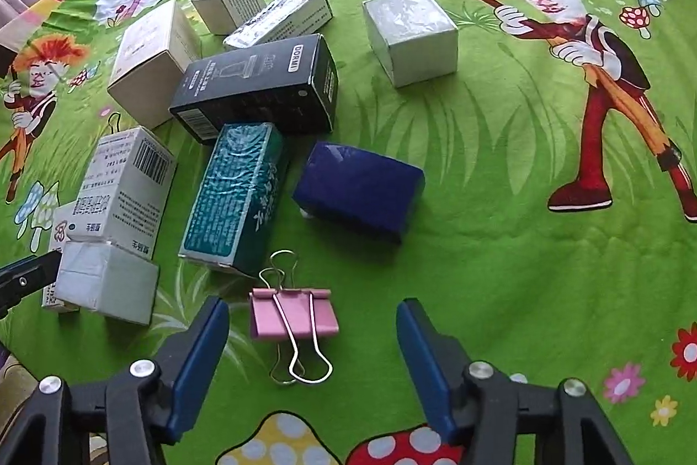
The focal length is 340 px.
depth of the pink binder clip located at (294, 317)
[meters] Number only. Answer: 0.123
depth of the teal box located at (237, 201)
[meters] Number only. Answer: 0.142
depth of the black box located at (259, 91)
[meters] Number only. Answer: 0.149
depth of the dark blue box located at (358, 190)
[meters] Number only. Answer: 0.132
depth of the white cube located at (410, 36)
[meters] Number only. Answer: 0.147
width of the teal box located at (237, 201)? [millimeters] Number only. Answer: 36
